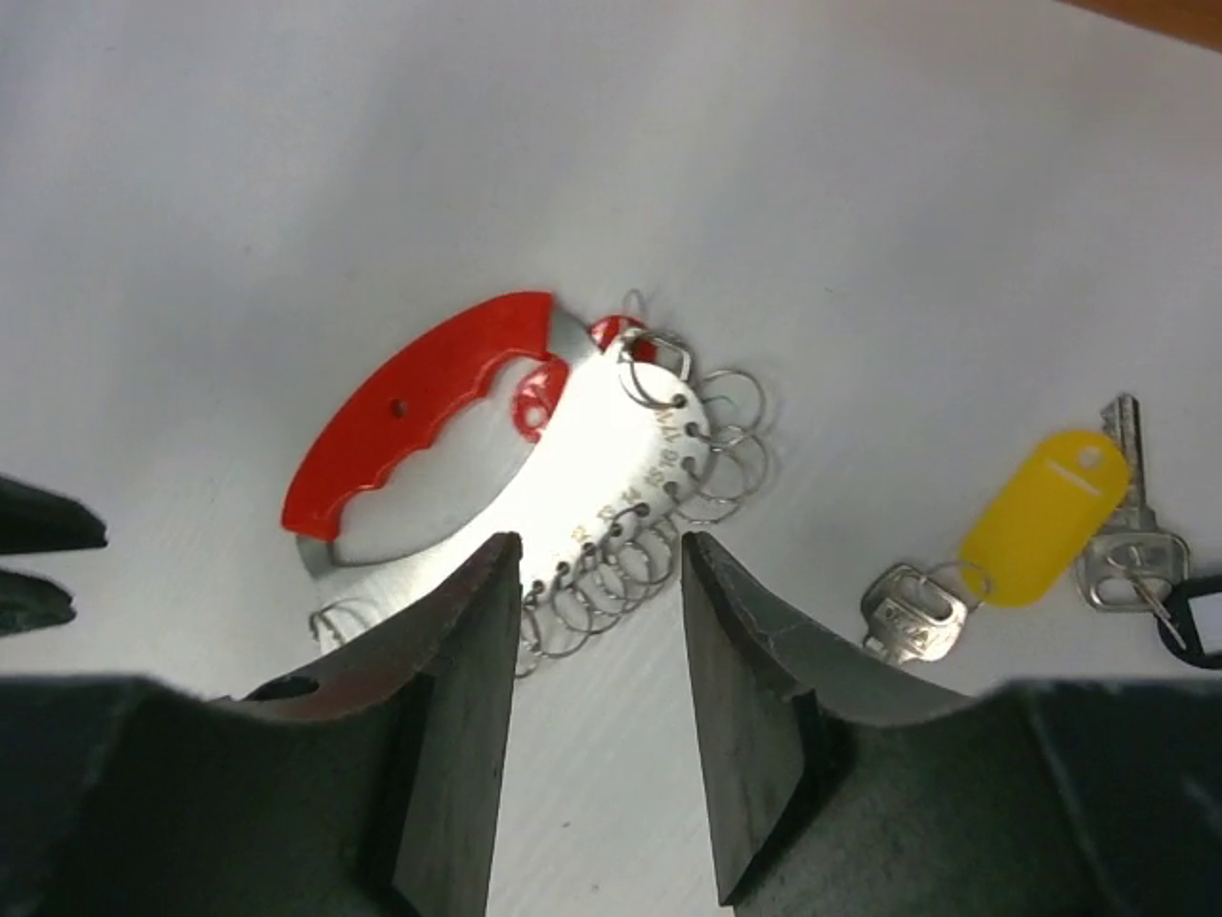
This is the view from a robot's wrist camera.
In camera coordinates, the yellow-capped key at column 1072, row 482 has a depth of 0.180 m.
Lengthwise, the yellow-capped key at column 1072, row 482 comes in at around 0.049 m.
